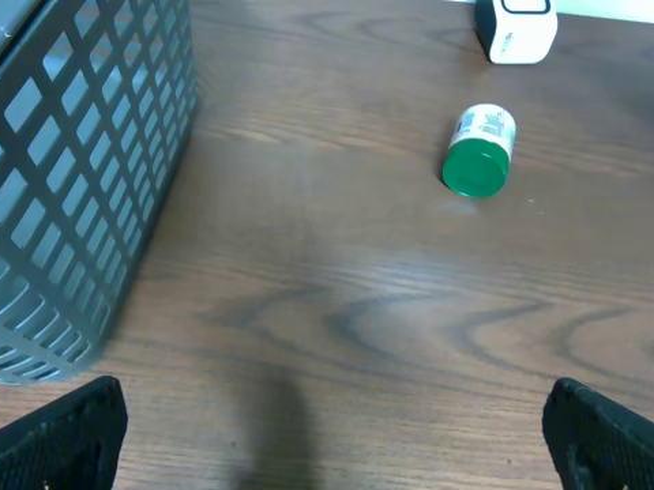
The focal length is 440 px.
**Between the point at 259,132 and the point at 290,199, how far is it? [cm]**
Looks like 10.2 centimetres.

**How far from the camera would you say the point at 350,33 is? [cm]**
The point at 350,33 sits about 63.0 centimetres away.

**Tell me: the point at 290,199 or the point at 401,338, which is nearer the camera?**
It's the point at 401,338.

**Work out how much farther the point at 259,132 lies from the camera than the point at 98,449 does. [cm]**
It's 42.5 centimetres farther away.

